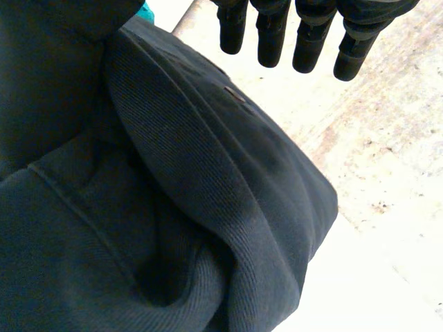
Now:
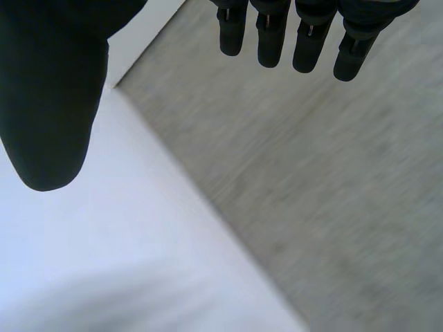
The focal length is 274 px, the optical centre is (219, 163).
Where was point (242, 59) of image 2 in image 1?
out of view
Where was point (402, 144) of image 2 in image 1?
out of view
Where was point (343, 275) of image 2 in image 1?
out of view
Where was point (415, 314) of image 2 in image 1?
out of view
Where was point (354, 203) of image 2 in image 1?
out of view
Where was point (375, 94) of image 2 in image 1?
out of view
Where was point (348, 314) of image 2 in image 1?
out of view
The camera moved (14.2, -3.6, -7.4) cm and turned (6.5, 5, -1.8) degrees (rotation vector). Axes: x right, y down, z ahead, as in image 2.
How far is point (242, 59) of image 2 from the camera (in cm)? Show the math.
Match in image 1: out of view, so can't triangulate
Estimated depth ≈ 78.9 cm
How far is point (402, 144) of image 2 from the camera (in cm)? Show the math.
Match in image 1: out of view, so can't triangulate
Estimated depth ≈ 57.9 cm
